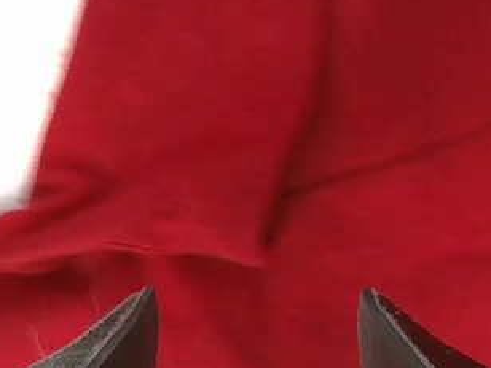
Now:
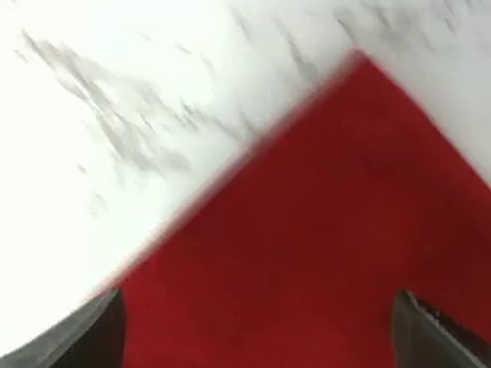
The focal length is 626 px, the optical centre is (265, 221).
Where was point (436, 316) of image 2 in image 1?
on the gripper
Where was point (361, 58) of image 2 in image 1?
out of view
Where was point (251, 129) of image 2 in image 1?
out of view
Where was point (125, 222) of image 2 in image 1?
out of view
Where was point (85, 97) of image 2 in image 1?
out of view
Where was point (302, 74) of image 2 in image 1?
out of view
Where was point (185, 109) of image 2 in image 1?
out of view
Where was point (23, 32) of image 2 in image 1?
out of view
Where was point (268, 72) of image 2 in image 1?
out of view
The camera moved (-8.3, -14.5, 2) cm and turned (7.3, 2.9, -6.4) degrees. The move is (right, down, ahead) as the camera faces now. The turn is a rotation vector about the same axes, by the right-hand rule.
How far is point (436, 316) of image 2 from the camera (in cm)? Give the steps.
Same point in image 1: it moves with the camera, so can't triangulate
Estimated depth ~ 12.3 cm
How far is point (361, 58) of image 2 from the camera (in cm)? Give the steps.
Same point in image 1: out of view, so can't triangulate
Estimated depth ~ 14.5 cm
